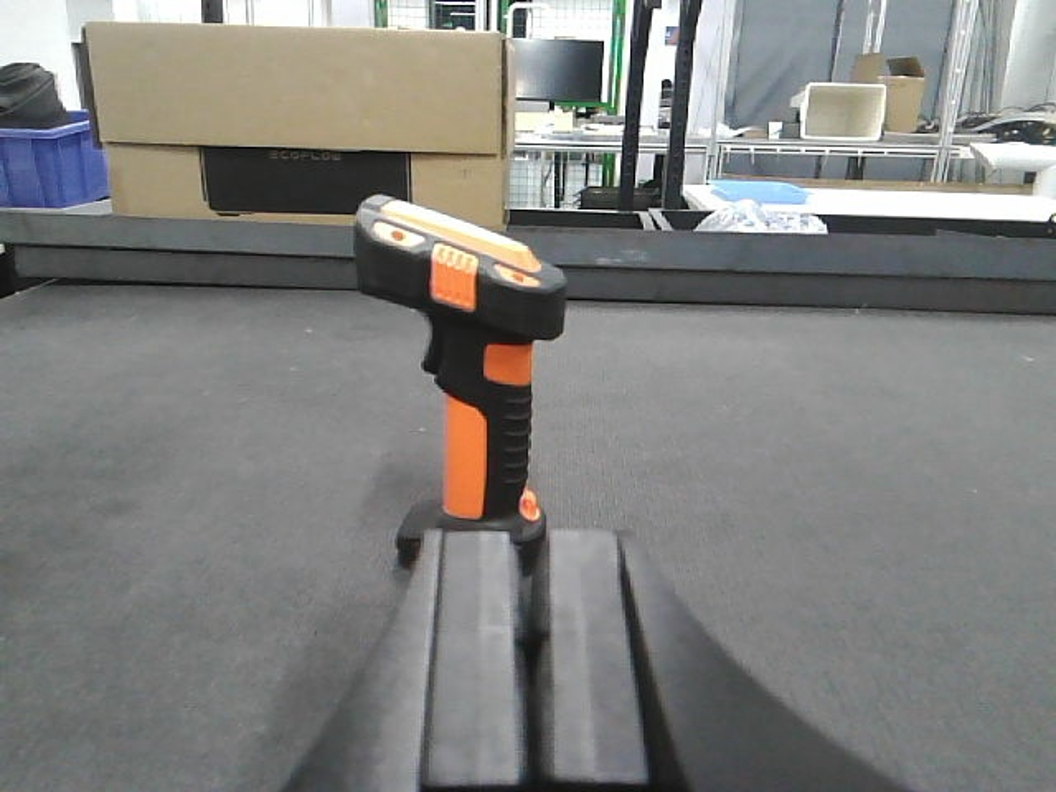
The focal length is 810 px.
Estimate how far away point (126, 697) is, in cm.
33.2
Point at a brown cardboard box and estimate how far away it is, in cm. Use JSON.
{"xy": [335, 108], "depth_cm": 96.3}
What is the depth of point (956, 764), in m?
0.309
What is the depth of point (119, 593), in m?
0.400
